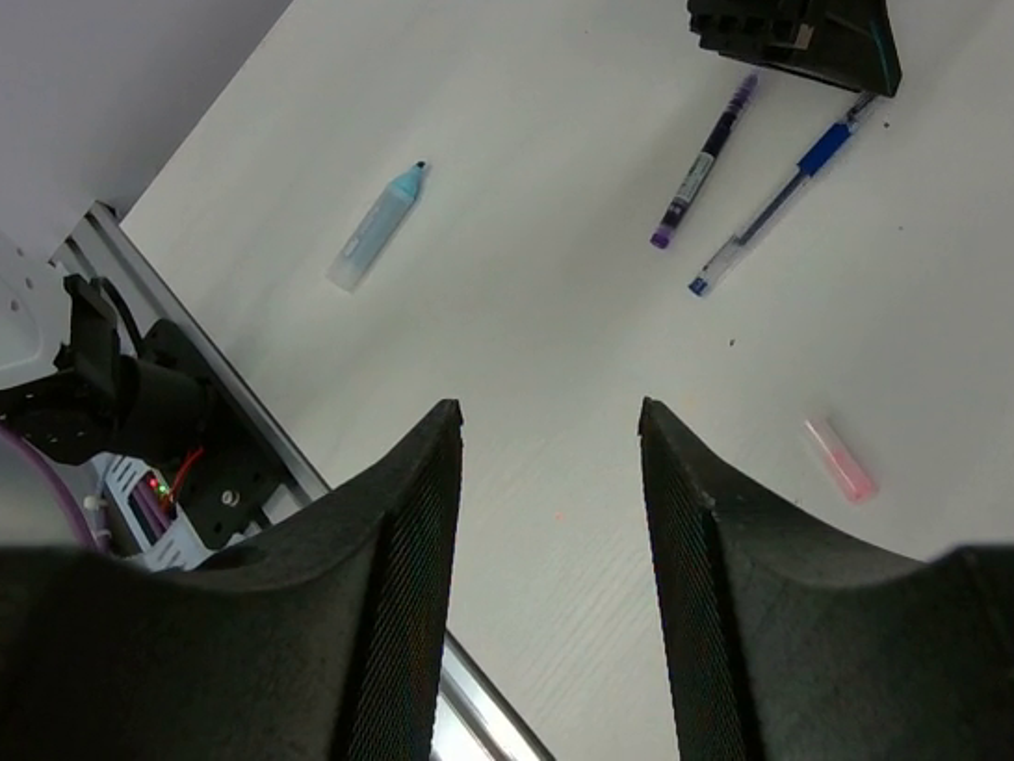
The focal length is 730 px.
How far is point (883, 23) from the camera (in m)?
0.34
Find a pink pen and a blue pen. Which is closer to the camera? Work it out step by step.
Pink pen: at (857, 487), depth ≈ 31.4 cm
Blue pen: at (825, 149), depth ≈ 37.4 cm
Compare the depths: 31.4 < 37.4
Closer to the camera: pink pen
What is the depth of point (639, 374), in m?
0.38
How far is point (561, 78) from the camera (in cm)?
47.9
